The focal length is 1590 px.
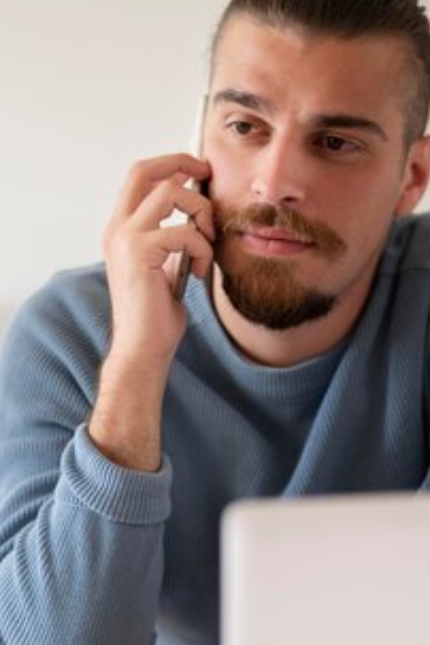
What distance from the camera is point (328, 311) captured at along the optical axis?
169 cm

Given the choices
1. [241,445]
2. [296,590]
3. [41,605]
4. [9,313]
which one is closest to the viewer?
[296,590]

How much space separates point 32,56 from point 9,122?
0.54 ft

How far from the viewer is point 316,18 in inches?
66.0

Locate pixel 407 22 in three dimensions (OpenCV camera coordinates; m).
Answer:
(0.21, -0.32, 1.74)

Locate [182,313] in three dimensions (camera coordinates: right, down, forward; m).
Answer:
(-0.03, -0.01, 1.60)

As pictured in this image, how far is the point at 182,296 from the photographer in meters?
1.65

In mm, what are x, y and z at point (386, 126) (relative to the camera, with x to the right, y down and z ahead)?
(183, -208, 1714)

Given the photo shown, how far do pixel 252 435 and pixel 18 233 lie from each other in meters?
2.31

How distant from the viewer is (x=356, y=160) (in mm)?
1685

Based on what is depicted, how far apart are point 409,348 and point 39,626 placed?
0.52 metres

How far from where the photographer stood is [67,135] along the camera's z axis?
3.89m

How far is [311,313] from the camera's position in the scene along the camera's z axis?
1672 millimetres

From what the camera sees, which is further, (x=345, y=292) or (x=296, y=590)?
(x=345, y=292)

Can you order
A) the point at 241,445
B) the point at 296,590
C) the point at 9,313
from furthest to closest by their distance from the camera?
the point at 9,313, the point at 241,445, the point at 296,590

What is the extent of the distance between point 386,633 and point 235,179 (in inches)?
39.3

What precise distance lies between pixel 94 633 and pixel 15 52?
8.74ft

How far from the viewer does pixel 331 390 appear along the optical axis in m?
1.67

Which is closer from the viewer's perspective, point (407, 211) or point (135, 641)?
point (135, 641)

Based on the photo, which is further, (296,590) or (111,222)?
(111,222)

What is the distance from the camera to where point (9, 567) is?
4.79 ft

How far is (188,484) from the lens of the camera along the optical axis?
5.53 ft

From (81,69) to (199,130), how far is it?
2.05m
